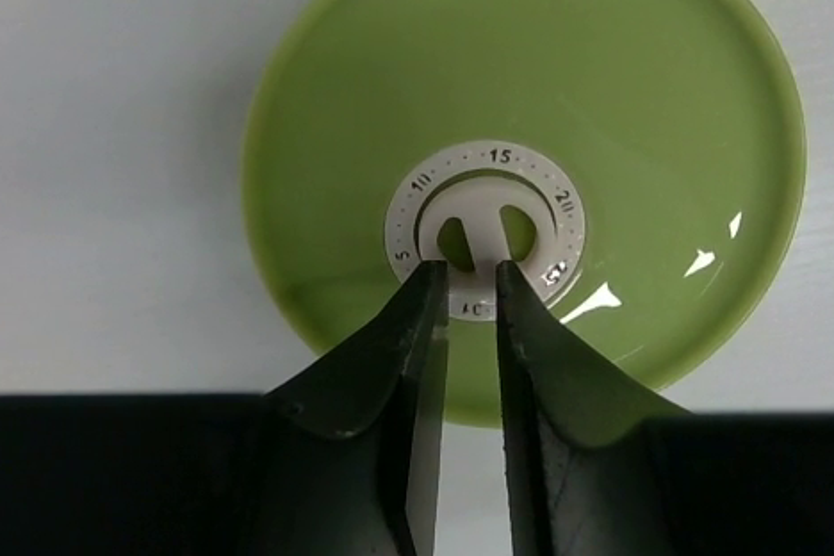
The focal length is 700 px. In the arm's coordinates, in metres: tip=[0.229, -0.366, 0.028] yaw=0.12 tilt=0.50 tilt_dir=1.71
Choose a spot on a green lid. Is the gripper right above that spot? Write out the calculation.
Green lid: at (571, 36)
Going straight down, the gripper lands at: (467, 278)
Gap right in the picture ~ 0.020 m
Gap up in the picture ~ 0.051 m
Picture right, in the arm's axes = (cos(yaw), sin(yaw)) = (cos(0.12), sin(0.12)) = (0.993, 0.120)
Picture up, in the arm's axes = (-sin(yaw), cos(yaw)) = (-0.120, 0.993)
Move = gap right * picture right + gap up * picture up = 0.020 * (0.993, 0.120) + 0.051 * (-0.120, 0.993) = (0.014, 0.053) m
Goal = tip + move = (0.229, -0.366) + (0.014, 0.053) = (0.243, -0.313) m
Distance to move = sqrt(0.014**2 + 0.053**2) = 0.055 m
Lined up (within 0.02 m)? 0.055 >= 0.02, so no
